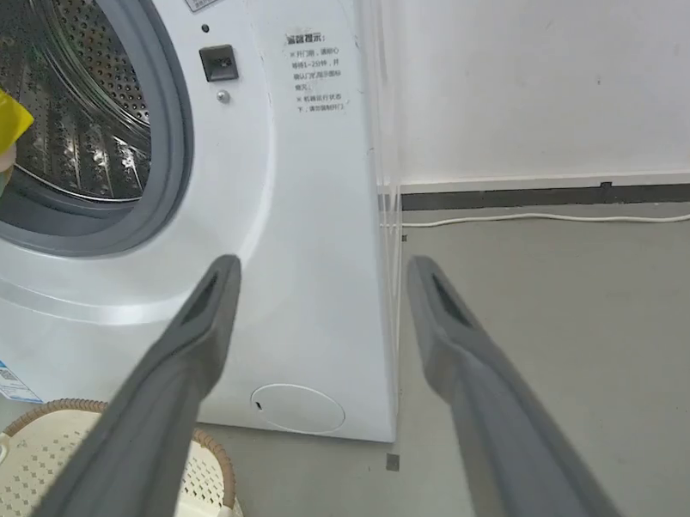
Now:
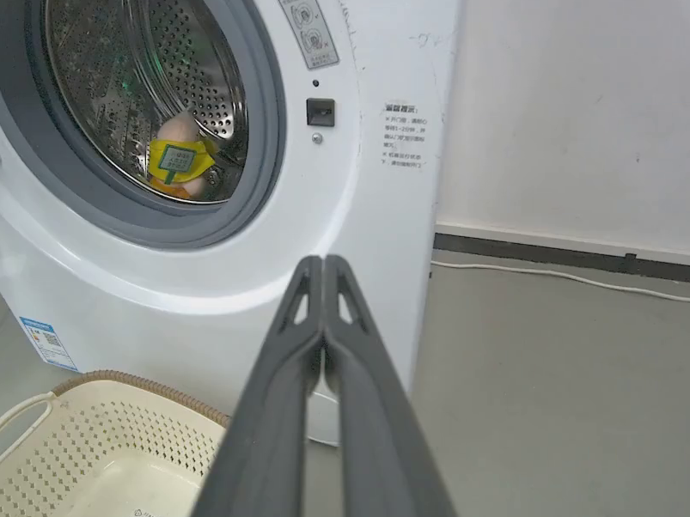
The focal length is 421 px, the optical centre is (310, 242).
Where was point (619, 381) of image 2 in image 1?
[612, 316]
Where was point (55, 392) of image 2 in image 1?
[7, 432]
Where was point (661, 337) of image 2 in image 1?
[649, 263]
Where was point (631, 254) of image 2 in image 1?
[606, 183]
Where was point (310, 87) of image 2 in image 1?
[200, 34]
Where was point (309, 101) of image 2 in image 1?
[203, 52]
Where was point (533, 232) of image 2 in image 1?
[503, 176]
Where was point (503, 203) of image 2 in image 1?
[468, 151]
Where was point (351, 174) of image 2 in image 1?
[270, 132]
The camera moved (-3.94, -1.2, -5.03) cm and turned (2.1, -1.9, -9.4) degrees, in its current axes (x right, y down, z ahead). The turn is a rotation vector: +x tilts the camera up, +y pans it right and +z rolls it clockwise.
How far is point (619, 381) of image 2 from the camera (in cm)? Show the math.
Match in image 1: (612, 316)
Lens distortion: too large to triangulate
Depth ≈ 66.0 cm
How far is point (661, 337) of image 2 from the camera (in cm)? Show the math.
Match in image 1: (649, 263)
Lens distortion: too large to triangulate
Depth ≈ 72.2 cm
